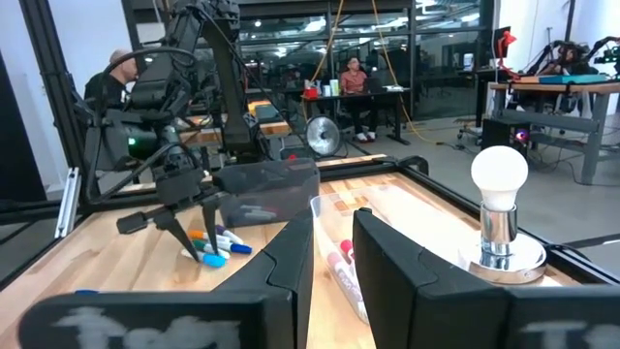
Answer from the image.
- The marker seen at x=214, y=261 sideways from the fingers: how far? Measure in centimeters. Roughly is fine.
= 15 left
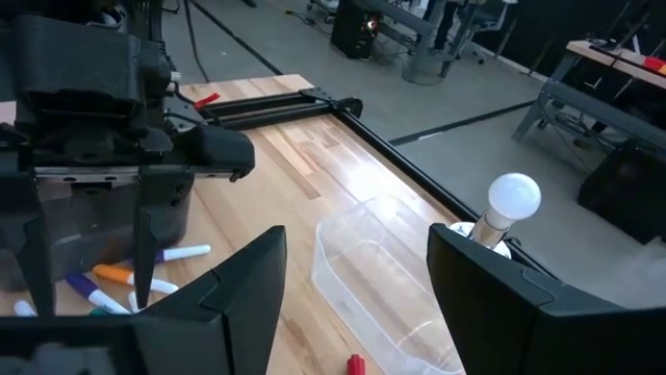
- The orange marker seen at x=109, y=272 sideways from the fingers: how far? Measure in centimeters. Roughly is fine.
= 24 left
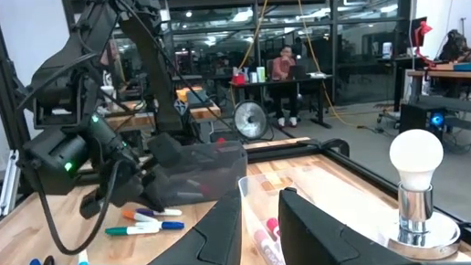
- The marker seen at x=117, y=230 sideways from the fingers: how far? Measure in centimeters. Roughly is fine.
= 21 left
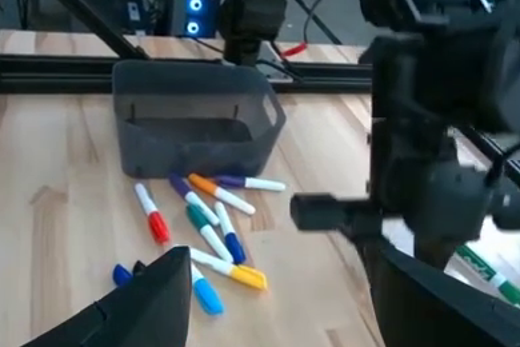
- The red marker seen at x=160, y=231 sideways from the fingers: how far? Measure in centimeters. Roughly is fine.
= 10 left
